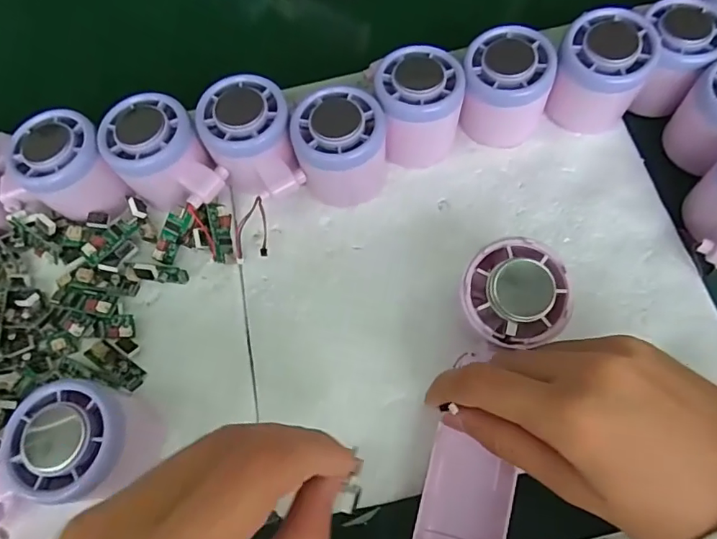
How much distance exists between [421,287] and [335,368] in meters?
0.071

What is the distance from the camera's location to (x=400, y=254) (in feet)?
1.036

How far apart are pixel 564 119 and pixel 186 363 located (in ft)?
0.962

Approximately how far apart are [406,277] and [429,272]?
0.014 m

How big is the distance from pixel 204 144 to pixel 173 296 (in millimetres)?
96

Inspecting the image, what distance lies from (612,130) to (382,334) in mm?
209

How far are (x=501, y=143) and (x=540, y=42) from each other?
0.066 m

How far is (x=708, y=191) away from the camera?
0.298m

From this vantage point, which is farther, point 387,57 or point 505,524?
point 387,57

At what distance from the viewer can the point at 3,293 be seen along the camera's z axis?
312 mm

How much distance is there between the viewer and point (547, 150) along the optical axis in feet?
1.120

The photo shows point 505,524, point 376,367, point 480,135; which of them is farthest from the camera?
point 480,135

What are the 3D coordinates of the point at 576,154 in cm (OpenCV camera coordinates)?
(14.6, -7.7, 33.6)

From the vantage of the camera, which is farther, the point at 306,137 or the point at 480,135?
the point at 480,135

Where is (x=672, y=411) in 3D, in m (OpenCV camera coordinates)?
(0.117, 0.053, 0.188)

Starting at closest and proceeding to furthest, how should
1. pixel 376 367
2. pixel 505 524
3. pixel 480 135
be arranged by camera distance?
pixel 505 524, pixel 376 367, pixel 480 135

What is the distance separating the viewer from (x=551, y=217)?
0.319 metres

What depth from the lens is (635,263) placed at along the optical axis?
305 mm

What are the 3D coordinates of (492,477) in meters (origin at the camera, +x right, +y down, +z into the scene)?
(0.068, 0.105, 0.255)

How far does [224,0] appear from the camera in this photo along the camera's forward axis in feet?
1.564

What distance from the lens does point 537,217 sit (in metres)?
0.320

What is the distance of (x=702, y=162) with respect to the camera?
315mm
